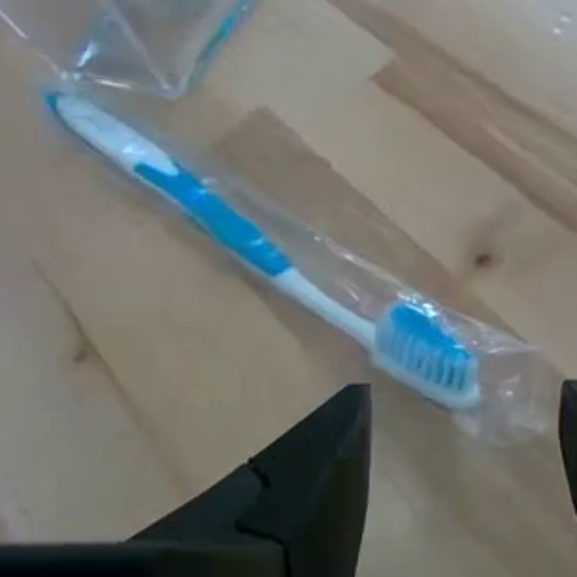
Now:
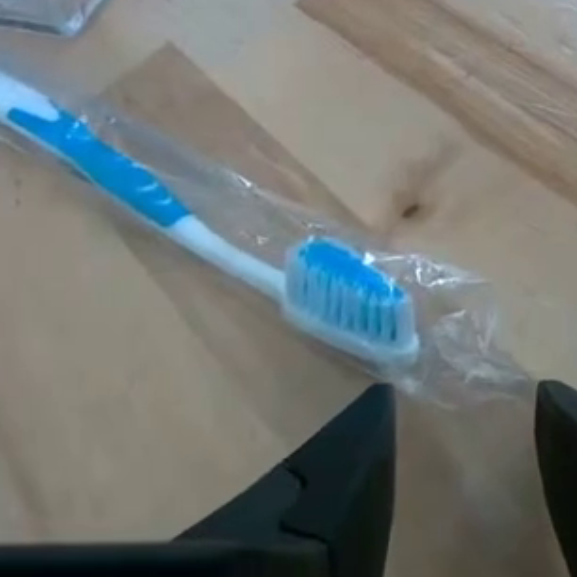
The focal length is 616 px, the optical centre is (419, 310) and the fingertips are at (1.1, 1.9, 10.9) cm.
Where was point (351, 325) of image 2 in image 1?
[429, 375]
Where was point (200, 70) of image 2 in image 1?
[293, 134]
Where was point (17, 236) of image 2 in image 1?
[147, 275]
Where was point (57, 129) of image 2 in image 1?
[178, 183]
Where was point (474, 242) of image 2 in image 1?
[533, 288]
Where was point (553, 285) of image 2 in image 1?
out of view
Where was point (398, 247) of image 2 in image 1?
[470, 306]
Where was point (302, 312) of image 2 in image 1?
[390, 360]
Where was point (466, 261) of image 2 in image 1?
[525, 310]
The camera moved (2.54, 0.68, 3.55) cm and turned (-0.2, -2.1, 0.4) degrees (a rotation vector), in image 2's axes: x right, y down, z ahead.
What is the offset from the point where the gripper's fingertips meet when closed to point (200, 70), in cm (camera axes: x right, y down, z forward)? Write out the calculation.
Match in image 1: (293, 134)
Lens distortion: small
Corrected for the turn = (293, 134) rotated by (0.2, 2.1, -0.4) degrees = (315, 134)
Parallax in x = 315 − 200 = 115 px
Pixels from centre = 315 − 419 = -104 px
Depth = (focal length × move right − pixels from centre × move ahead) ÷ parallax = (616 × 2.54 − (-104) × 3.55) ÷ 115 = (1564.64 − (-369.2)) ÷ 115 = 1933.84 ÷ 115 = 16.8 cm
Right of the camera = (x − centre x) × depth ÷ focal length = (200 − 419) × 16.8 ÷ 616 = -6.0 cm
Down from the camera = (y − centre y) × depth ÷ focal length = (70 − 310) × 16.8 ÷ 616 = -6.5 cm
From the fingertips = (right, down, depth) − fingertips = (-6.0, -6.5, 16.8) − (1.1, 1.9, 10.9) = (-7.1, -8.4, 5.9) cm
Would the fingertips close on that exact spot? no
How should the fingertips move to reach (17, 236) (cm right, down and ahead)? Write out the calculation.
Match in image 1: (147, 275)
Lens distortion: small
Corrected for the turn = (147, 275) rotated by (0.2, 2.1, -0.4) degrees = (173, 275)
Parallax in x = 173 − 17 = 156 px
Pixels from centre = 173 − 419 = -246 px
Depth = (focal length × move right − pixels from centre × move ahead) ÷ parallax = (616 × 2.54 − (-246) × 3.55) ÷ 156 = (1564.64 − (-873.3)) ÷ 156 = 2437.94 ÷ 156 = 15.6 cm
Right of the camera = (x − centre x) × depth ÷ focal length = (17 − 419) × 15.6 ÷ 616 = -10.2 cm
Down from the camera = (y − centre y) × depth ÷ focal length = (236 − 310) × 15.6 ÷ 616 = -1.9 cm
From the fingertips = (right, down, depth) − fingertips = (-10.2, -1.9, 15.6) − (1.1, 1.9, 10.9) = (-11.3, -3.8, 4.7) cm
Would the fingertips close on that exact spot? no
